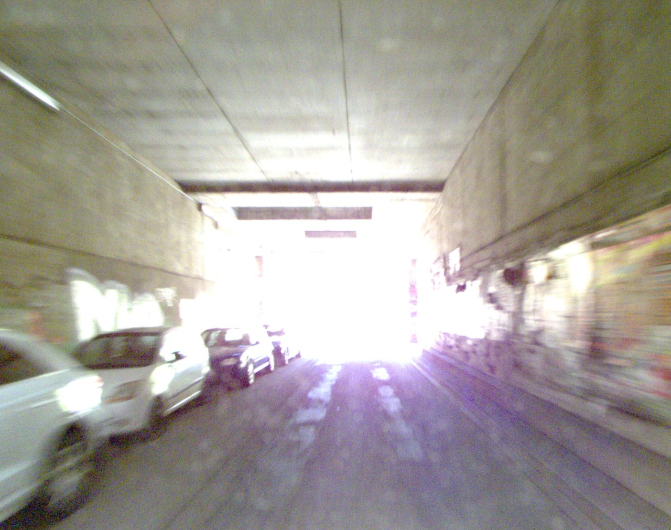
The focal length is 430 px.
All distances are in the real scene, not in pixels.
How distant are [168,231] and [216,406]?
5177mm

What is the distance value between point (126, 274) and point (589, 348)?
879 cm

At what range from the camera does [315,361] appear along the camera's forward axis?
53.1 ft

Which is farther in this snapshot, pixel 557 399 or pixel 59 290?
pixel 59 290

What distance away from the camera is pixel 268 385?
426 inches

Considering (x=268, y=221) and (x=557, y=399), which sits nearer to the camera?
(x=557, y=399)

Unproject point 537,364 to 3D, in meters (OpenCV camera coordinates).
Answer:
(2.65, 1.31, 5.41)

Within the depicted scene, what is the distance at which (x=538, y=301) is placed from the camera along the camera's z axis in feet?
17.9

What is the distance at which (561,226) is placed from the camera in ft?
16.0

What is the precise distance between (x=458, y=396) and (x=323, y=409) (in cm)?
250

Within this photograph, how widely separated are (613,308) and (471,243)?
5213 millimetres

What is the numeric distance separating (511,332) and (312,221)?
10421 millimetres

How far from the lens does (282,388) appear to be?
33.3 feet

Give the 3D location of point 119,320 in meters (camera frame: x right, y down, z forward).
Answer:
(-4.32, 1.16, 9.04)

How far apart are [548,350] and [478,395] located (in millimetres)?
2631

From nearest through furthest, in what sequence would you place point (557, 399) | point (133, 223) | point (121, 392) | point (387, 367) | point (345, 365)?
point (557, 399) → point (121, 392) → point (133, 223) → point (387, 367) → point (345, 365)

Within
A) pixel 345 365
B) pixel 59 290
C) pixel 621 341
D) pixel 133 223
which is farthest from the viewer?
pixel 345 365

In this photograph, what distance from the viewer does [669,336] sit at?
3.03m

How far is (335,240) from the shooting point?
19.7 meters

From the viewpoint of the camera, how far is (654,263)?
3.22 metres

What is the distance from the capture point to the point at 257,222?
16.1 m

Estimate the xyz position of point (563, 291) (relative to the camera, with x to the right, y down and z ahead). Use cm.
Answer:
(258, 30, 475)

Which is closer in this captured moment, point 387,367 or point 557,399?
point 557,399
